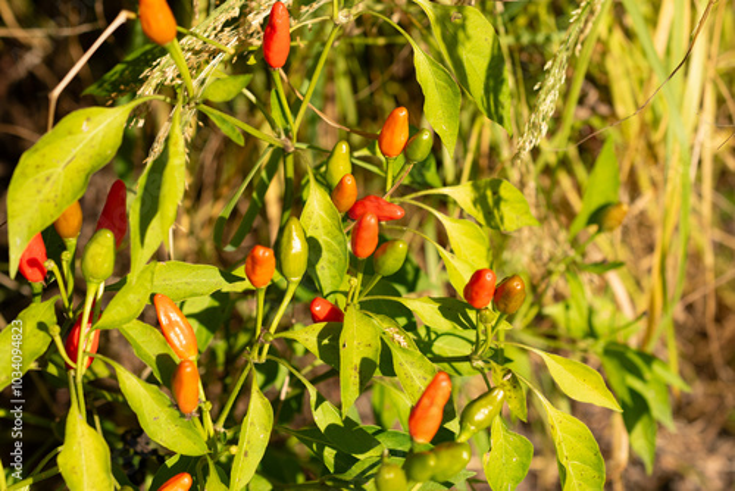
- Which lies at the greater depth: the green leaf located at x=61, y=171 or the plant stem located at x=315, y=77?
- The plant stem
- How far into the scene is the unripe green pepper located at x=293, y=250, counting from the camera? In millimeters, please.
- 305 mm
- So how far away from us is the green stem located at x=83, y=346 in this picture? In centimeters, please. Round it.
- 29 cm
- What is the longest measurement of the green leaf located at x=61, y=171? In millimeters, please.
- 64 mm
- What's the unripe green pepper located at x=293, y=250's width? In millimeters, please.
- 10 mm
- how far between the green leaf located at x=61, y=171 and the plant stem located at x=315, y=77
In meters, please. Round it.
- 0.10 m
